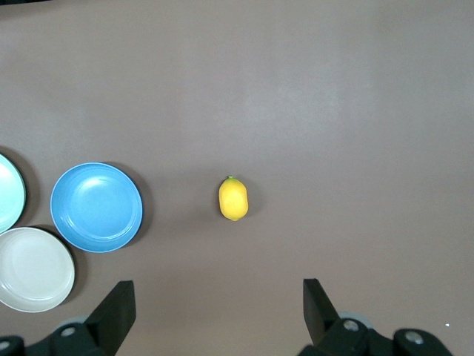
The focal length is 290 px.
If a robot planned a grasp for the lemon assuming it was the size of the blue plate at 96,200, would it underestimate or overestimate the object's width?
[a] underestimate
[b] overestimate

[b]

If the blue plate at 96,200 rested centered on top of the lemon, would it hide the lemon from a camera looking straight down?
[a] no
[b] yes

[b]

